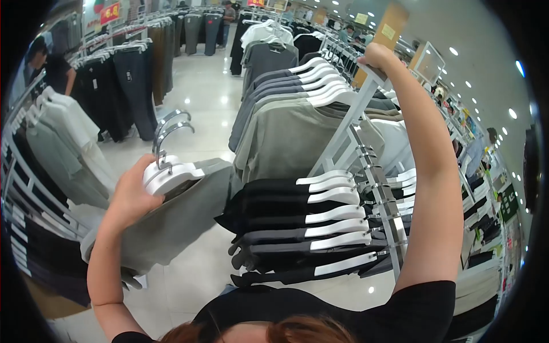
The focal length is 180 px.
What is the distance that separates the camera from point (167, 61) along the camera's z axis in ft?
4.982

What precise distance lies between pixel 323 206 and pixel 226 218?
311mm

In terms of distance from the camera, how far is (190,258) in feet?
3.538

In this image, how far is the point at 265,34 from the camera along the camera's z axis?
139.0 centimetres

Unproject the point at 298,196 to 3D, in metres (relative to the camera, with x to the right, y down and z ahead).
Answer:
(0.073, 0.068, 0.431)

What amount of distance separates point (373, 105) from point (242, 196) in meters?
0.635

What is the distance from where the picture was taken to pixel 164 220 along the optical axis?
330mm

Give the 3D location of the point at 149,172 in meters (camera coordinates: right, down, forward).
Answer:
(-0.179, 0.005, 0.219)

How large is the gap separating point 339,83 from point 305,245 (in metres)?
0.423

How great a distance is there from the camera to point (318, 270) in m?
0.313

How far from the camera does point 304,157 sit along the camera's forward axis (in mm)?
577

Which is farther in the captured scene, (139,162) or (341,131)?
(341,131)

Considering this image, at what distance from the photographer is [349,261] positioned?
29.2cm

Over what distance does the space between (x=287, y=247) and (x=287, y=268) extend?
319mm

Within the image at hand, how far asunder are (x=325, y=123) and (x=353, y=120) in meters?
0.093

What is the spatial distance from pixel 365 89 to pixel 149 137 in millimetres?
2238

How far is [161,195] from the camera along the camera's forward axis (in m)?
0.232

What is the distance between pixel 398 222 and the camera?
0.756 ft

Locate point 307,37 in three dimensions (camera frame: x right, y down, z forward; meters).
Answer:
(0.475, -1.625, 1.690)
